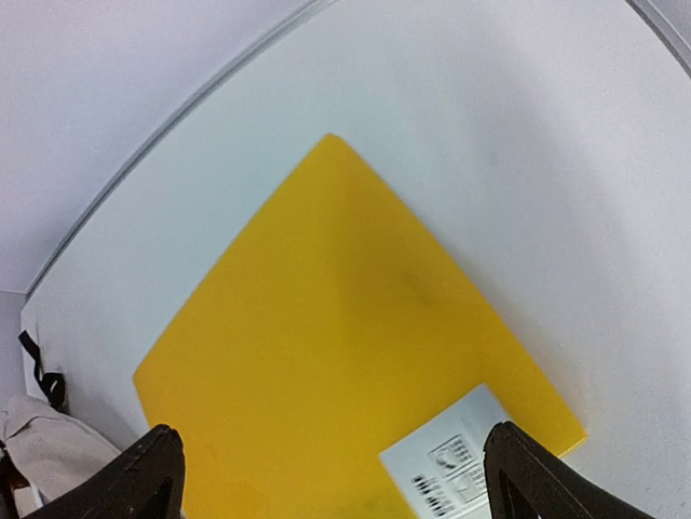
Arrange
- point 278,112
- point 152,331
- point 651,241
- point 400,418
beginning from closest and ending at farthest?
point 651,241 → point 400,418 → point 278,112 → point 152,331

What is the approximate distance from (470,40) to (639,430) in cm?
24.6

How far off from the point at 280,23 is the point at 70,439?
0.530 meters

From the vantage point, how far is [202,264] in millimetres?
297

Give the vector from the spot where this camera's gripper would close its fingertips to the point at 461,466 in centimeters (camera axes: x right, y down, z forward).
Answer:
(6.0, 5.2, 6.6)

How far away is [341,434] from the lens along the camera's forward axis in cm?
21.1

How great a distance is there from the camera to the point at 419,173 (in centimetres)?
21.0

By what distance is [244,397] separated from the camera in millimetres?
254

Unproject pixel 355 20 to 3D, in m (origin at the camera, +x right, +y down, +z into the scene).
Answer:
(0.014, -0.188, 0.251)

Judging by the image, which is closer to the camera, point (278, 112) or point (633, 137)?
point (633, 137)

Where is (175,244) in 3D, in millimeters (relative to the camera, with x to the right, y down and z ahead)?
(-150, -14, 321)

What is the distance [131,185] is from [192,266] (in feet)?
0.570

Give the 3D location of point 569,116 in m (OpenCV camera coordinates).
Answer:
(0.127, -0.079, 0.167)

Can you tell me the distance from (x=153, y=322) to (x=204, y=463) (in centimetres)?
14.1

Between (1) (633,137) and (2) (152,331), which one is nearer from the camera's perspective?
(1) (633,137)

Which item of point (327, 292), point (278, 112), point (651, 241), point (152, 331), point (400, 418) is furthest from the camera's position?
point (152, 331)

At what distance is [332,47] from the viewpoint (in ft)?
0.850

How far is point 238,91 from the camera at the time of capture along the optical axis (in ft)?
1.009

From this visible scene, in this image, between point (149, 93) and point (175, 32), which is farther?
point (149, 93)

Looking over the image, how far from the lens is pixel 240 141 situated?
11.59 inches

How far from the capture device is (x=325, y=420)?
21.8 cm

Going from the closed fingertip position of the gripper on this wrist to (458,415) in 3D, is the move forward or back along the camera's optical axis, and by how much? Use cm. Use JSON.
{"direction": "forward", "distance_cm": 7.5}

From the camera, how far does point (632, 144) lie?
147 millimetres

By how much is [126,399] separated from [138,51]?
366 millimetres

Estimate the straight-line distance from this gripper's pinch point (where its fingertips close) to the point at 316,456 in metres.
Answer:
0.145

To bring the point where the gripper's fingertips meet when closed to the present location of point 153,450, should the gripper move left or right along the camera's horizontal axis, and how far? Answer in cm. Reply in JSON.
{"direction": "left", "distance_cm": 4.7}

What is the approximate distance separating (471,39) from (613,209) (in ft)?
0.451
